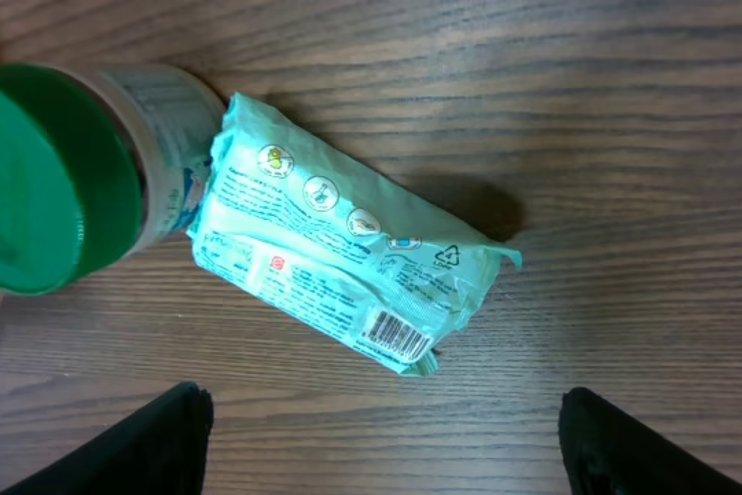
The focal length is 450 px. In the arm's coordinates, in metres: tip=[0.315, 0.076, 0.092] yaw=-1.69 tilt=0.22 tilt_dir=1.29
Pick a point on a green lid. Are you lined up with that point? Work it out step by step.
Green lid: at (48, 179)
Going straight down, the gripper lands at: (439, 261)
Error right in the picture: about -0.098 m
Error up in the picture: about 0.039 m
Picture right, in the arm's axes = (cos(yaw), sin(yaw)) = (cos(-1.69), sin(-1.69)) = (-0.119, -0.993)
Picture up, in the arm's axes = (-sin(yaw), cos(yaw)) = (0.993, -0.119)
Move = error right * picture right + error up * picture up = -0.098 * (-0.119, -0.993) + 0.039 * (0.993, -0.119) = (0.050, 0.093) m
New position = tip + move = (0.315, 0.076) + (0.050, 0.093) = (0.365, 0.169) m
Distance to move = sqrt(0.050^2 + 0.093^2) = 0.106 m
Lined up (within 0.02 m)? 0.106 >= 0.02, so no
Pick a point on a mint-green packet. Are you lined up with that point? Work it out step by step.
Mint-green packet: at (311, 233)
Going straight down, the gripper lands at: (439, 261)
Error right in the picture: about -0.047 m
Error up in the picture: about 0.008 m
Picture right, in the arm's axes = (cos(yaw), sin(yaw)) = (cos(-1.69), sin(-1.69)) = (-0.119, -0.993)
Picture up, in the arm's axes = (-sin(yaw), cos(yaw)) = (0.993, -0.119)
Move = error right * picture right + error up * picture up = -0.047 * (-0.119, -0.993) + 0.008 * (0.993, -0.119) = (0.014, 0.046) m
New position = tip + move = (0.315, 0.076) + (0.014, 0.046) = (0.329, 0.122) m
Distance to move = sqrt(0.014^2 + 0.046^2) = 0.048 m
Lined up (within 0.02 m)? 0.048 >= 0.02, so no
